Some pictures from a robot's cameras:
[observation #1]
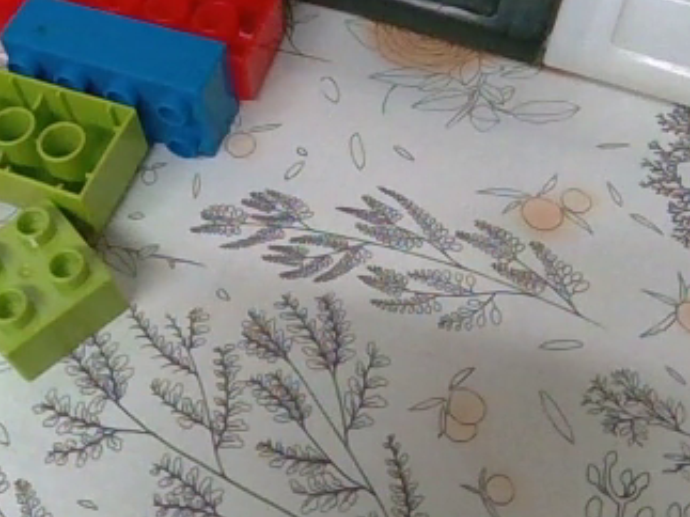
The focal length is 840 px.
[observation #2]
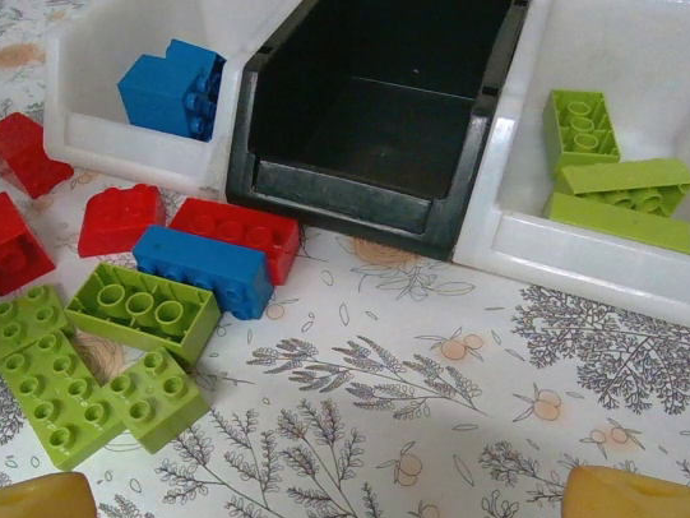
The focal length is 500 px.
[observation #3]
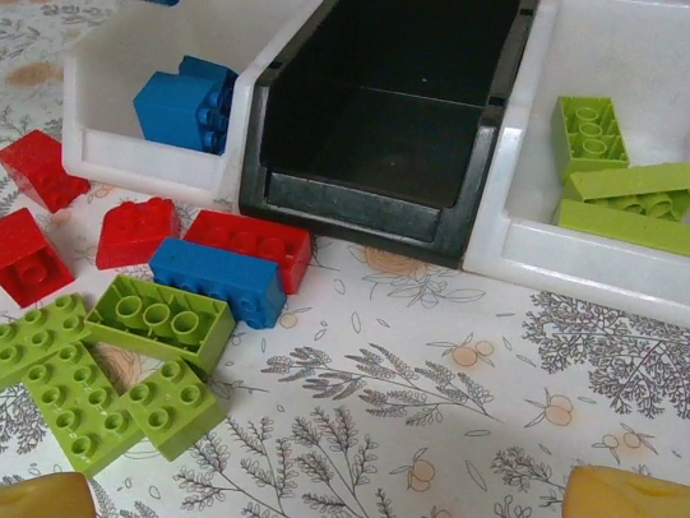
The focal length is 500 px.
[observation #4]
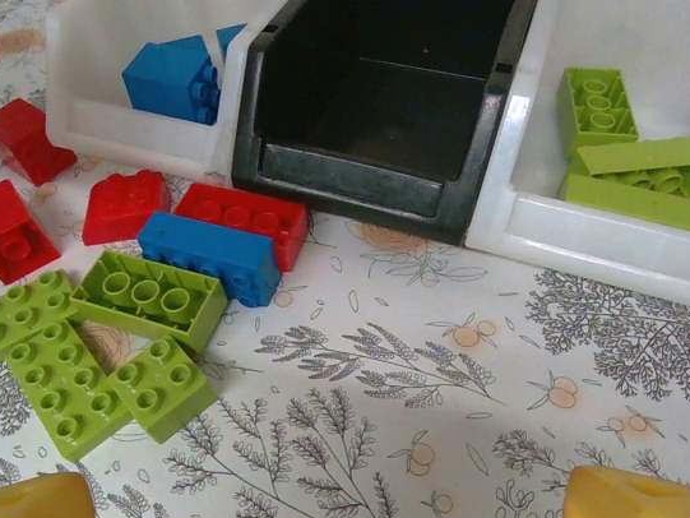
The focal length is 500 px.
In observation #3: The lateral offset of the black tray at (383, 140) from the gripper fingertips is 0.042 metres right.
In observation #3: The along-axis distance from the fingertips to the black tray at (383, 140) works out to 0.280 metres.
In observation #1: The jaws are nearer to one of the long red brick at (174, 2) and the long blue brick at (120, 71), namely the long blue brick.
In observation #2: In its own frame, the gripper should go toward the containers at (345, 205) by 0.011 metres right and 0.013 metres up.
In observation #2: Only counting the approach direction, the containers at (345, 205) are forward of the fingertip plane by 0.174 metres.
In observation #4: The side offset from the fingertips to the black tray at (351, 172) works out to 0.014 metres right.
